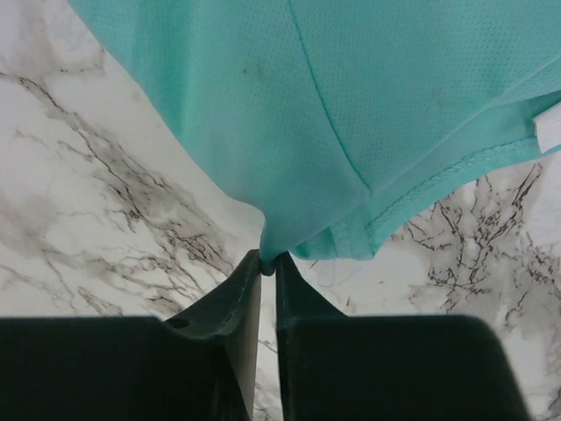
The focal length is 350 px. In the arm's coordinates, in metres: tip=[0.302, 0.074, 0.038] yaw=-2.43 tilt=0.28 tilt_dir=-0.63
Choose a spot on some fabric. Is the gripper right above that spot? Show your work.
Fabric: at (337, 114)
Where the gripper would land: (270, 249)
Gap right in the image ≈ 0.027 m
Gap up in the image ≈ 0.057 m
Image right, in the arm's axes = (cos(yaw), sin(yaw)) = (cos(-2.43), sin(-2.43)) = (-0.757, -0.653)
Image up, in the arm's axes = (-sin(yaw), cos(yaw)) = (0.653, -0.757)
Move = gap right · image right + gap up · image up = 0.027 · (-0.757, -0.653) + 0.057 · (0.653, -0.757) = (0.017, -0.061) m
Target = tip + move = (0.302, 0.074) + (0.017, -0.061) = (0.319, 0.013) m
Distance to move = √(0.017² + (-0.061)²) = 0.063 m
Lined up (within 0.02 m)? 0.063 ≥ 0.02, so no
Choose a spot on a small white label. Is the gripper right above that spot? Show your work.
Small white label: at (548, 122)
Where the gripper would land: (270, 249)
Gap right in the image ≈ 0.104 m
Gap up in the image ≈ 0.056 m
Image right, in the arm's axes = (cos(yaw), sin(yaw)) = (cos(-2.43), sin(-2.43)) = (-0.757, -0.653)
Image up, in the arm's axes = (-sin(yaw), cos(yaw)) = (0.653, -0.757)
Move = gap right · image right + gap up · image up = 0.104 · (-0.757, -0.653) + 0.056 · (0.653, -0.757) = (-0.042, -0.110) m
Target = tip + move = (0.302, 0.074) + (-0.042, -0.110) = (0.260, -0.036) m
Distance to move = √((-0.042)² + (-0.110)²) = 0.118 m
Lined up (within 0.02 m)? 0.118 ≥ 0.02, so no
